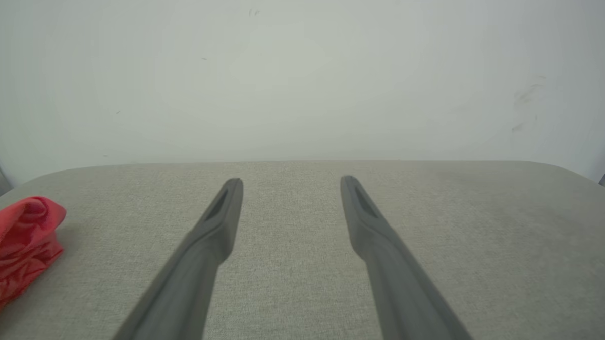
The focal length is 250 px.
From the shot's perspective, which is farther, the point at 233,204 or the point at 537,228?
the point at 537,228

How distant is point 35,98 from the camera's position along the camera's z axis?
1.661ft

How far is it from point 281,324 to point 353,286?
2.92 inches

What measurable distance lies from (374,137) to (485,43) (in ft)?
1.14

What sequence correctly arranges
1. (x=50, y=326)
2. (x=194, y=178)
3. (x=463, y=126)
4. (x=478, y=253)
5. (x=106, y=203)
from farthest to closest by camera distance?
(x=463, y=126) → (x=194, y=178) → (x=106, y=203) → (x=478, y=253) → (x=50, y=326)

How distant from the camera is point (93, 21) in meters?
0.46

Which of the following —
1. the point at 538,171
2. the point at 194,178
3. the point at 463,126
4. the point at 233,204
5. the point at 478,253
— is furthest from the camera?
the point at 463,126

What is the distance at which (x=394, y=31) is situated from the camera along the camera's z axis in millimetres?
538

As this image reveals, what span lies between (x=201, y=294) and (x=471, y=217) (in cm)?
36.5

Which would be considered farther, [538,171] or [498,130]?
[498,130]

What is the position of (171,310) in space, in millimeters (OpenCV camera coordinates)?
(-31, 33, 57)

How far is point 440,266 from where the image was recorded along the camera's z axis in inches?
10.07

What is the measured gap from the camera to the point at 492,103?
2.142ft

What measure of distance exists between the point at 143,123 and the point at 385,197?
0.55 metres

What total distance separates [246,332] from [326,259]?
0.10 meters

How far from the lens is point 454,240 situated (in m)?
0.29

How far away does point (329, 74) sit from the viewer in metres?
0.56

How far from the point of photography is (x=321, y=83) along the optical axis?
57.0 cm

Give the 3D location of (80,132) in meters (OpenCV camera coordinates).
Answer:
(-0.516, -0.086, 0.554)

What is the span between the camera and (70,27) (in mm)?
456

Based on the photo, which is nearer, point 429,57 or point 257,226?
point 257,226

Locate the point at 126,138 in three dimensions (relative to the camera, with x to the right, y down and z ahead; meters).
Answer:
(-0.417, -0.074, 0.574)

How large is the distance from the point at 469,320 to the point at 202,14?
0.62m
